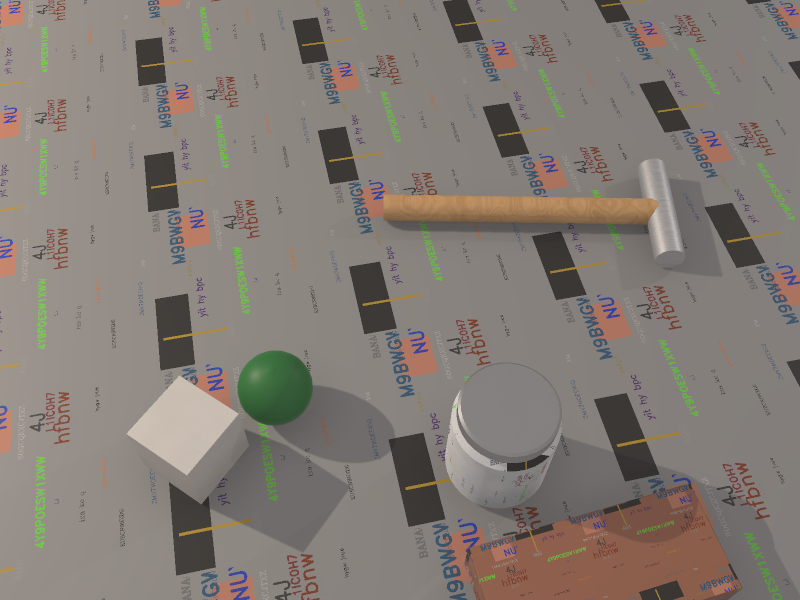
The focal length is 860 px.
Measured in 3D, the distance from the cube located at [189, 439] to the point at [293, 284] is 19.5 cm.
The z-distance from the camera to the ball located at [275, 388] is 65.4 cm.
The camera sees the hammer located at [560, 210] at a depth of 79.7 cm.
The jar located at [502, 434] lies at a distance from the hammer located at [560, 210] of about 28.3 cm.
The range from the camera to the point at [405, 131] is 88.1 cm.
